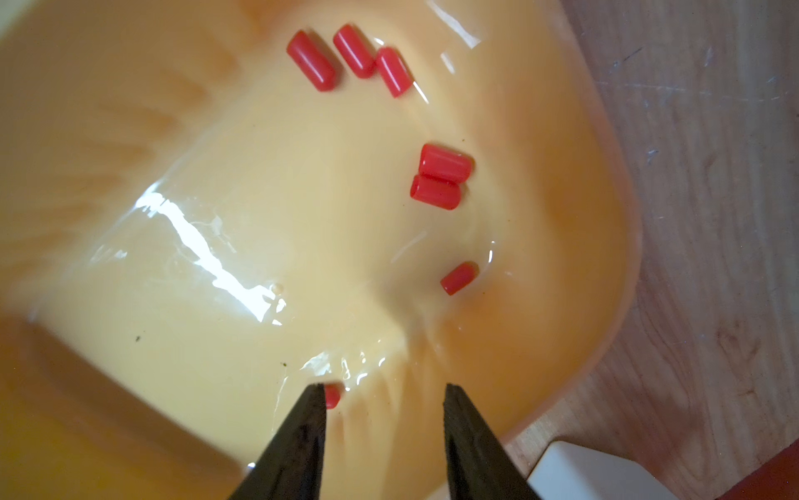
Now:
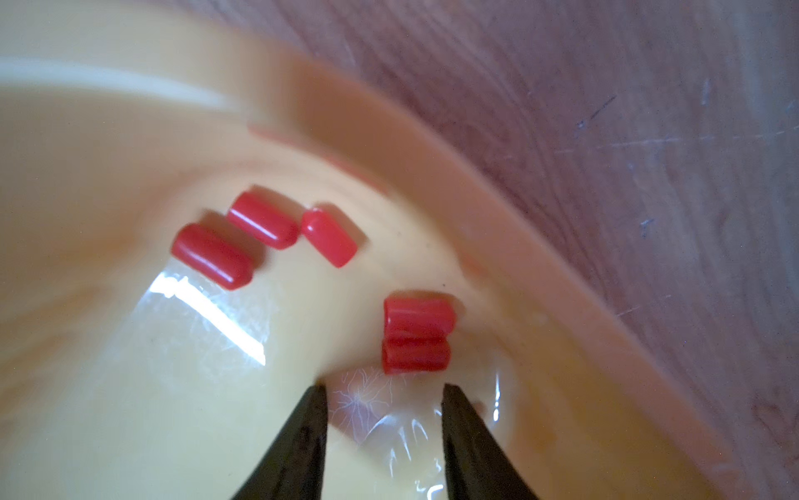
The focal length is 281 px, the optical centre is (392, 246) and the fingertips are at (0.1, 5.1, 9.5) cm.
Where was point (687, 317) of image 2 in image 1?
[673, 239]
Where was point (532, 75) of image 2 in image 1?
[586, 21]
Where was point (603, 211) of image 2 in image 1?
[622, 136]
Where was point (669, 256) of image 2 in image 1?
[666, 183]
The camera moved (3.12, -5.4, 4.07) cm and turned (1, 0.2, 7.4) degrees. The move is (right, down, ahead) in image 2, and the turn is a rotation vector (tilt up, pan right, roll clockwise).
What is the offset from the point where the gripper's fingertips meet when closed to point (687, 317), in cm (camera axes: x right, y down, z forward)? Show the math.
Match in image 1: (673, 239)
Lens distortion: small
With the camera's turn undone = (673, 239) rotated by (-1, -0.2, -7.4) degrees = (668, 208)
Shift in y = 208 - 317 = -109 px
Pixels from centre = 208 - 246 = -38 px
Depth = (focal length * move down - pixels from centre * move ahead) / shift = (281 * (-5.4) - (-38) * 4.07) / (-109) = (-1517.4 - (-154.66)) / (-109) = -1362.74 / (-109) = 12.5 cm
Right of the camera ~ 13.2 cm
Down from the camera ~ 3.0 cm
Offset = (right, down, depth) - fingertips = (13.2, 3.0, 12.5) - (0.1, 5.1, 9.5) = (13.1, -2.1, 3.0) cm
Would the fingertips close on that exact spot? no
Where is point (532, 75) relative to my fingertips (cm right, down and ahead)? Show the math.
Match in image 1: (586, 21)
Lens distortion: small, but non-square pixels can throw off triangulation
Depth by eye ~ 9.1 cm
Right of the camera ~ 4.6 cm
Down from the camera ~ -5.2 cm
Offset = (right, down, depth) - fingertips = (4.6, -5.2, 9.1) - (0.1, 5.1, 9.5) = (4.5, -10.3, -0.4) cm
Would the fingertips close on that exact spot? no
